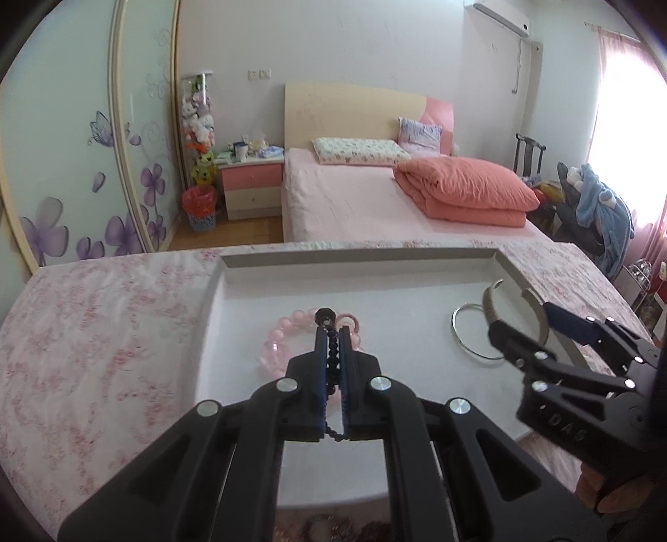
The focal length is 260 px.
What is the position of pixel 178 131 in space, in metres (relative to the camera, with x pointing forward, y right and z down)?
(1.520, -1.207, -1.100)

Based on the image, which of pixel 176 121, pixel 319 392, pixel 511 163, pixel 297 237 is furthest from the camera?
pixel 511 163

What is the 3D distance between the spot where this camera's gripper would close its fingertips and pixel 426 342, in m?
0.11

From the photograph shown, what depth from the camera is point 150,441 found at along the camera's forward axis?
115mm

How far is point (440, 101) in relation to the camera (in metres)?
1.75

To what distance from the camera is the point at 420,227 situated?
3.334ft

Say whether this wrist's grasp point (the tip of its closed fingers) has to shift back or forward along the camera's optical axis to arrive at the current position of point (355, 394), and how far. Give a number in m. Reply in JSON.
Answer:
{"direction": "back", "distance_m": 0.057}

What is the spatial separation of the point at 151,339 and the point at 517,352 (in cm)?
27.6

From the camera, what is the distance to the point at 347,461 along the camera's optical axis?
12.8 cm

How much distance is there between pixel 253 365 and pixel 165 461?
5.55 inches

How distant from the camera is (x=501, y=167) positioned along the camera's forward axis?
110.1 cm

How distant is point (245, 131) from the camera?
171.3cm

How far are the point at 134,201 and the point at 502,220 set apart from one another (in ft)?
6.37

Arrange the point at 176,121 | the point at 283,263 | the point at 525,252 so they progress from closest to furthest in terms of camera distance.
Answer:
1. the point at 283,263
2. the point at 525,252
3. the point at 176,121

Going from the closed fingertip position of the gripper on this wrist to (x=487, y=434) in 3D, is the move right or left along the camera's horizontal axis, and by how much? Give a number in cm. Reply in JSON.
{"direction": "right", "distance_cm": 4.2}

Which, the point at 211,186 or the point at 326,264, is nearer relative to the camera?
the point at 326,264

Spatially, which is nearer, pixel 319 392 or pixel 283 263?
pixel 319 392

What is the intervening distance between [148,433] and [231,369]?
0.287 ft

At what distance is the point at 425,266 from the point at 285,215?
1.19 m

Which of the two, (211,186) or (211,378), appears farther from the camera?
(211,186)

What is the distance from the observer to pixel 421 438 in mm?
52

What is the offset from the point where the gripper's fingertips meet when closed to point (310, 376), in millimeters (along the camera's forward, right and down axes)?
(-50, -7, 0)

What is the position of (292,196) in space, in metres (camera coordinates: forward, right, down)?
(1.217, -0.200, -0.373)

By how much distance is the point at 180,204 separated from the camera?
176.7 centimetres

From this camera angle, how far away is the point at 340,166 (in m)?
1.52

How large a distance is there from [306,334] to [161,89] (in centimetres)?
198.6

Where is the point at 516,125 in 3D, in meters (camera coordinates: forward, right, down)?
(1.986, 2.097, -1.674)
